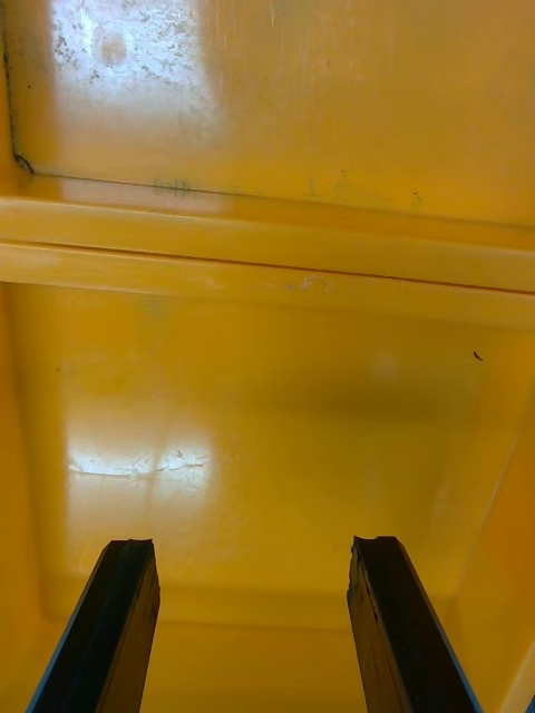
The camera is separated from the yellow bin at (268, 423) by 26 cm.
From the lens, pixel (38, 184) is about 21 cm away.
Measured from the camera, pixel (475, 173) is 21 cm away.
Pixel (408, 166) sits 21 cm from the camera.
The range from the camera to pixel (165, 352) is 24 cm.
